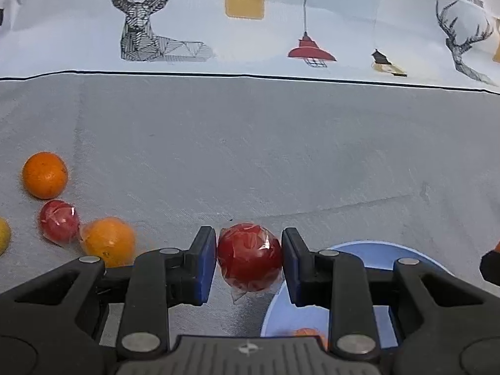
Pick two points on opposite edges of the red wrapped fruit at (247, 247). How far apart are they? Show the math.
True size ≈ 2.9 cm
Edges: (241, 223), (259, 291)
Size in the image = √((259 - 241)² + (291 - 223)²) = 70 px
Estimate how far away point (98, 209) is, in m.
0.28
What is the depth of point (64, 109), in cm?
35.3
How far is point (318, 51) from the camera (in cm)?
56.0
